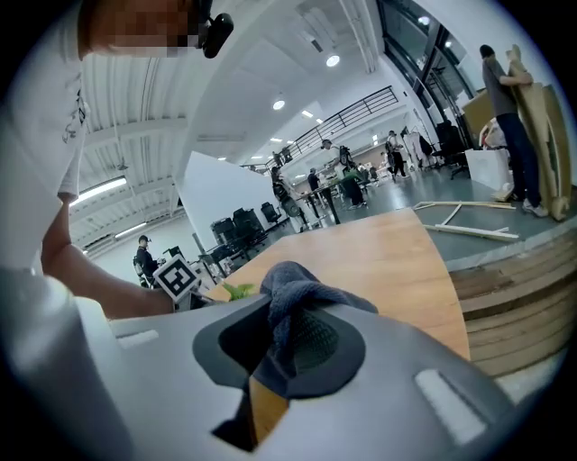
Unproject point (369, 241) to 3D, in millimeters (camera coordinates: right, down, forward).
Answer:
(355, 65, 524)

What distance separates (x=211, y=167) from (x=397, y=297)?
481.5 cm

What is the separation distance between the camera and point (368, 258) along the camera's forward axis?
16.71 inches

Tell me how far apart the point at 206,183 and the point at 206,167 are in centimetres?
57.3

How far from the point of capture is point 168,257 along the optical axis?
7.488ft

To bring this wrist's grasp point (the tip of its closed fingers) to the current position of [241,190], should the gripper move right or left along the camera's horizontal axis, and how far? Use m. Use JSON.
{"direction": "left", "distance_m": 1.545}

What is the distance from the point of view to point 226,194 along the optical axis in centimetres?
401.4

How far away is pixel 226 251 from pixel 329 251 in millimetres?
1583

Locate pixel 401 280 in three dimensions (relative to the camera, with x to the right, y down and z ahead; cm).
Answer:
(29.0, 13.5, 26.6)

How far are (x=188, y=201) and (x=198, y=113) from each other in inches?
85.68

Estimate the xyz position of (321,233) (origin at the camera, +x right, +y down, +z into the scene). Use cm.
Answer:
(24.5, 4.9, 91.3)

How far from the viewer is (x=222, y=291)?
66.7 cm

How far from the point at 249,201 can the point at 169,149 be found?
302.1 cm

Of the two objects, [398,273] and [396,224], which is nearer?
[398,273]

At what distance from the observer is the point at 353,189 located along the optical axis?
282.8cm

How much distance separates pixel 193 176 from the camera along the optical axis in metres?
3.160

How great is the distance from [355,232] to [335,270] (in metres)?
0.314

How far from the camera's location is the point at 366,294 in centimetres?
29.1

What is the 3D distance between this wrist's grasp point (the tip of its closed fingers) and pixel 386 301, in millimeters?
294

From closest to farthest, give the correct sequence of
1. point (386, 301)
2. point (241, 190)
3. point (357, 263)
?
point (386, 301)
point (357, 263)
point (241, 190)

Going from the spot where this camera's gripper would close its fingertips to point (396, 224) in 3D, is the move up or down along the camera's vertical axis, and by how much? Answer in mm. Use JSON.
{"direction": "up", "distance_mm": 62}

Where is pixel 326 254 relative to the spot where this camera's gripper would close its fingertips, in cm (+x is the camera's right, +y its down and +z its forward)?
(19.8, 7.6, 50.2)

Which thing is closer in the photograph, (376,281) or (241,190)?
(376,281)

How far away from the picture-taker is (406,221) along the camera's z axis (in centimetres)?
50.7

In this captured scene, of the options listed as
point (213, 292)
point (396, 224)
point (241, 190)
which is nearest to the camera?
point (396, 224)

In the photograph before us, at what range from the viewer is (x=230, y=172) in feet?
14.269
